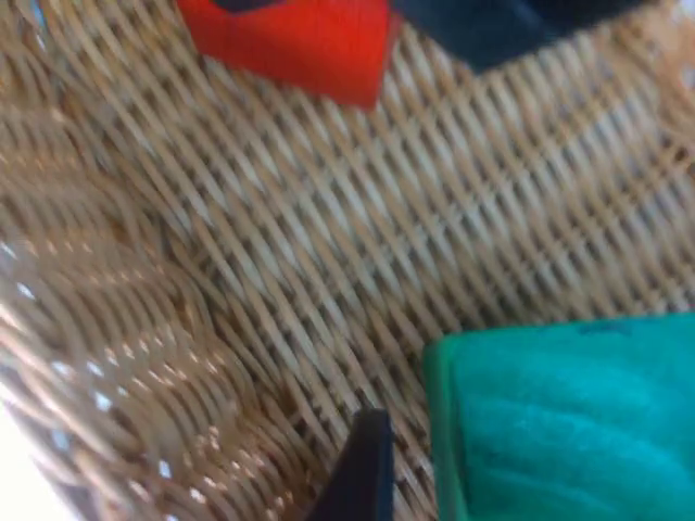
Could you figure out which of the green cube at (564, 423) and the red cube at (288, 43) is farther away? red cube
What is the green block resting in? A woven wicker basket
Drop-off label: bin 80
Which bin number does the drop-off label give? Bin 80
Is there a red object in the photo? Yes, there is a red object near the top.
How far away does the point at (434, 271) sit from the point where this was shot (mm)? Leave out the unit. 173
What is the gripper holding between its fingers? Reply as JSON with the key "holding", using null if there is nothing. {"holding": null}
